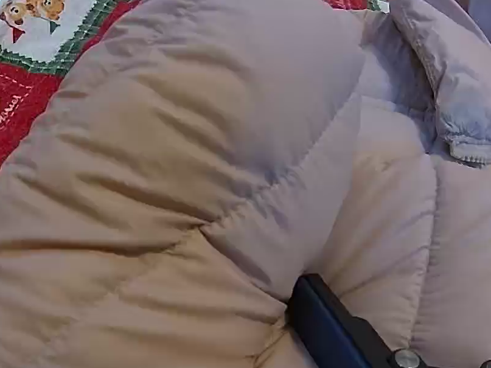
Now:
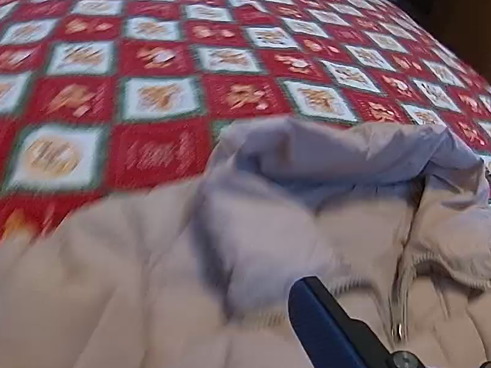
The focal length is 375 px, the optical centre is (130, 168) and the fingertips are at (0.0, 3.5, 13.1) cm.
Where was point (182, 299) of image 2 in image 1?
[381, 114]
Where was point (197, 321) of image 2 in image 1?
[399, 140]
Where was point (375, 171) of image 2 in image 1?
out of view
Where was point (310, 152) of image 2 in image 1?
[489, 11]
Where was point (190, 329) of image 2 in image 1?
[392, 148]
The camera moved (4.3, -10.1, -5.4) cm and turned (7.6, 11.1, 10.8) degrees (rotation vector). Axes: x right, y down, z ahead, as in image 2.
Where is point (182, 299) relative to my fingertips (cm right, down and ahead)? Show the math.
In image 1: (381, 114)
Lens distortion: too large to triangulate
Estimated depth ≈ 20.7 cm
Right of the camera ≈ 3.0 cm
Down from the camera ≈ 7.6 cm
From the fingertips = (right, down, depth) - fingertips = (3.0, 7.6, 20.7) - (0.0, 3.5, 13.1) = (3.0, 4.1, 7.6) cm
If I closed now, would that point be between the fingertips? no
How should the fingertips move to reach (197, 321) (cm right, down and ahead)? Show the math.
In image 1: (399, 140)
Lens distortion: too large to triangulate
Estimated depth ≈ 19.7 cm
Right of the camera ≈ 3.8 cm
Down from the camera ≈ 8.6 cm
From the fingertips = (right, down, depth) - fingertips = (3.8, 8.6, 19.7) - (0.0, 3.5, 13.1) = (3.8, 5.1, 6.6) cm
If I closed now, would that point be between the fingertips? no
